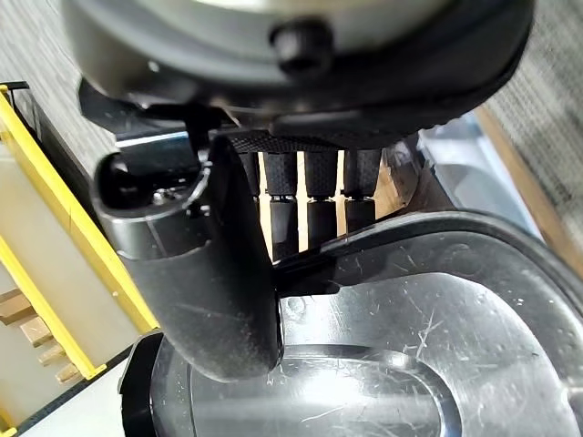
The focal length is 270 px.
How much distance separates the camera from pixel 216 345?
0.076m

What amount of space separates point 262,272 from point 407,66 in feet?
0.183

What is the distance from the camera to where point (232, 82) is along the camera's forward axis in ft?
0.146

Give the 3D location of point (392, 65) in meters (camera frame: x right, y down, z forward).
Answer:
(0.016, -0.026, 0.044)

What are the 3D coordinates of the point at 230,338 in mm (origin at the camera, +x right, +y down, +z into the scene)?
(-16, 29, 75)

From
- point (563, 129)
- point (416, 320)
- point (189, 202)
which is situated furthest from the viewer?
point (563, 129)

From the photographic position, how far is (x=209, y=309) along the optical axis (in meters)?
0.068

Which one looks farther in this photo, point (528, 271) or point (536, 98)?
point (536, 98)

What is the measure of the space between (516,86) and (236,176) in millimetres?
582

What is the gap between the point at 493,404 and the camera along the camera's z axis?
0.289 feet

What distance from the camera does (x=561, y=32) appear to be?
38.8 centimetres

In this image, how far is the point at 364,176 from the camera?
116mm

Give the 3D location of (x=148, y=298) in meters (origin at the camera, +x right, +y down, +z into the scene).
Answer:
(-0.034, 0.016, 0.065)

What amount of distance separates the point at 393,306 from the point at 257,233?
0.045m

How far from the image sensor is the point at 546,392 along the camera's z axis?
0.285 feet

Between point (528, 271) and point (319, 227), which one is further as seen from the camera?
point (319, 227)

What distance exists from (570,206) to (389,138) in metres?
0.604

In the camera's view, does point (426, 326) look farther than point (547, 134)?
No

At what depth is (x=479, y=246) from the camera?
0.083 metres

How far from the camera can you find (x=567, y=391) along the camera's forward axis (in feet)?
0.274

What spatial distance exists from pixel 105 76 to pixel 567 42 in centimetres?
61.4

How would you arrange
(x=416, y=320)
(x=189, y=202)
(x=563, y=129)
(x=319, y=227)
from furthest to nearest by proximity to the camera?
1. (x=563, y=129)
2. (x=319, y=227)
3. (x=416, y=320)
4. (x=189, y=202)

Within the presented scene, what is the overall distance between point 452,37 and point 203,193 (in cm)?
4.9
